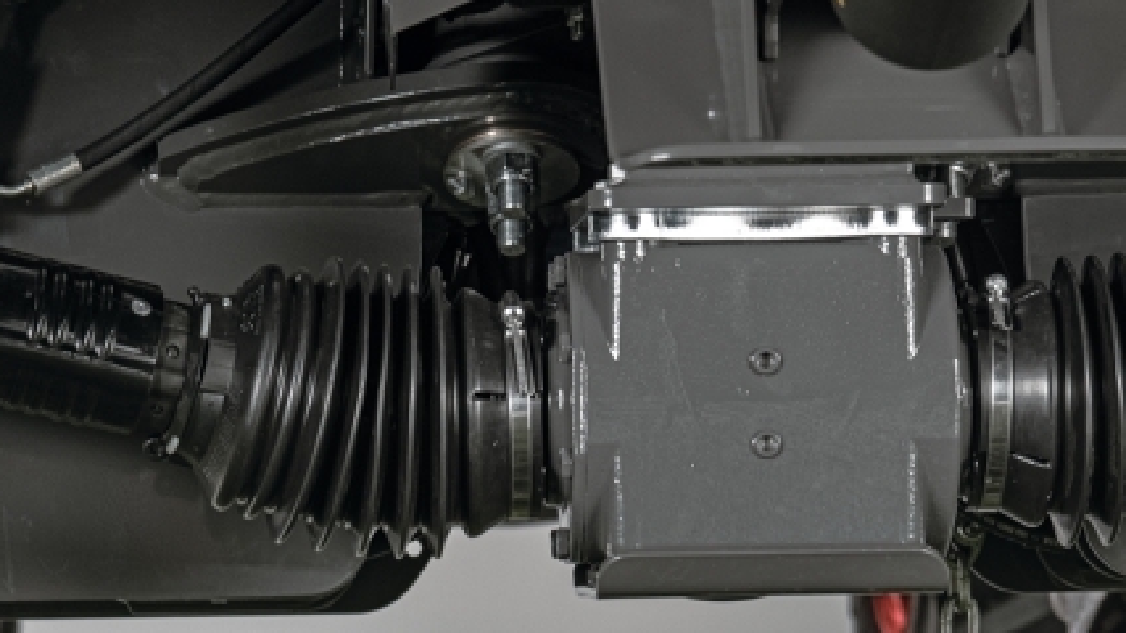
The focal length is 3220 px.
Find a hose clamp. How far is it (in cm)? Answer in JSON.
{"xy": [995, 391], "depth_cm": 196.5}
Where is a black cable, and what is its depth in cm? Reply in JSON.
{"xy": [225, 61], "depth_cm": 223.7}
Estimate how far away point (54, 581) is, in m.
2.231
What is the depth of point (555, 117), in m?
2.045
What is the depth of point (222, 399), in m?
2.026
